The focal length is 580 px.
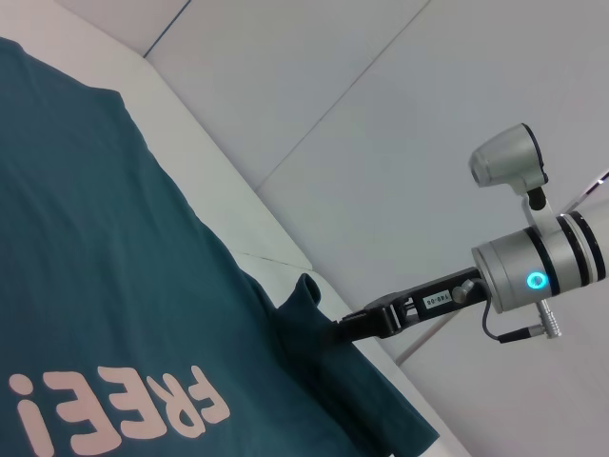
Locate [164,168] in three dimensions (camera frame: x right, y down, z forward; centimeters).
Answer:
(-16.9, -8.1, 73.3)

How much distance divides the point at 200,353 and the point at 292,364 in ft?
0.42

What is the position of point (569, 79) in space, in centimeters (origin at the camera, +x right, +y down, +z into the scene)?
(36.8, -20.7, 79.5)

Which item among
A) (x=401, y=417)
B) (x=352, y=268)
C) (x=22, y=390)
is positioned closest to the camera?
(x=22, y=390)

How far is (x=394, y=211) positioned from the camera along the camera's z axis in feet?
2.89

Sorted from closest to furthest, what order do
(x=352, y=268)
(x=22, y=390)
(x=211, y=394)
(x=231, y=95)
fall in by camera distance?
(x=22, y=390) → (x=211, y=394) → (x=352, y=268) → (x=231, y=95)

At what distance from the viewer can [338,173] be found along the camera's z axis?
932mm

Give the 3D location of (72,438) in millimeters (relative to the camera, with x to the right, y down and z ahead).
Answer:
(-116, 107, 303)

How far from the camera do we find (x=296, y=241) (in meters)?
0.95

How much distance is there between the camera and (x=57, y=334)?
0.35 metres

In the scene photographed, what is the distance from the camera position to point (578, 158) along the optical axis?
2.562 feet

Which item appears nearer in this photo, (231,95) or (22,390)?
(22,390)

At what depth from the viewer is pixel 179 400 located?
1.291 feet

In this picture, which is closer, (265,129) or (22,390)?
(22,390)

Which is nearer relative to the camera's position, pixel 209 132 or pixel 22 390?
pixel 22 390

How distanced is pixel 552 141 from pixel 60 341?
0.69 m

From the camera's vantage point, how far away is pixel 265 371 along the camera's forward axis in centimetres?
51.3

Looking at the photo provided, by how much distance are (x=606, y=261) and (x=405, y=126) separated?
0.48 meters

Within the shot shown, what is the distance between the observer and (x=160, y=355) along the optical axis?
414 mm

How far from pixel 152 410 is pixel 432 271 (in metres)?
0.56

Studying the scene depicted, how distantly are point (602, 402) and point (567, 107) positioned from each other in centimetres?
38.8

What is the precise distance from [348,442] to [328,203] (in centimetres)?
47.4

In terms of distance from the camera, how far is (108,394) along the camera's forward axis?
0.35m
